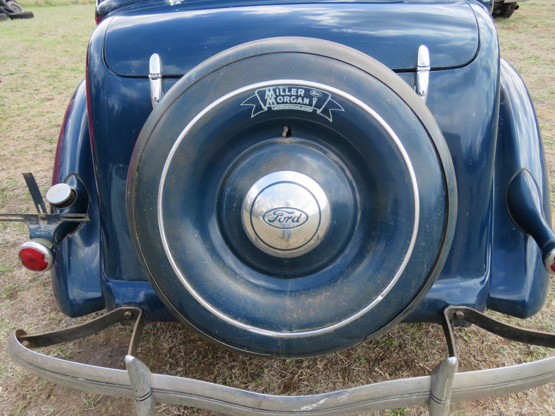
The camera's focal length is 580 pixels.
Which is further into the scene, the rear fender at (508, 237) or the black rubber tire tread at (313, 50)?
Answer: rear fender
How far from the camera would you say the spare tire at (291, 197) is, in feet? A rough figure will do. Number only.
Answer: 4
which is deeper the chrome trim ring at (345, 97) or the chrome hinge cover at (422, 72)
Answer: chrome hinge cover
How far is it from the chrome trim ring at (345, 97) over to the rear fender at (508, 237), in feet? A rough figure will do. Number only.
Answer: 2
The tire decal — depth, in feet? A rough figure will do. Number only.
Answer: 4
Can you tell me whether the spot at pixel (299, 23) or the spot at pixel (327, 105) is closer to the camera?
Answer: spot at pixel (327, 105)
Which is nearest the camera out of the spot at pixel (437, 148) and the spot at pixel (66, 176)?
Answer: spot at pixel (437, 148)
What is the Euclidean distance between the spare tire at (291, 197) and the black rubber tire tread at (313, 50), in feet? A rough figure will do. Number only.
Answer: 1
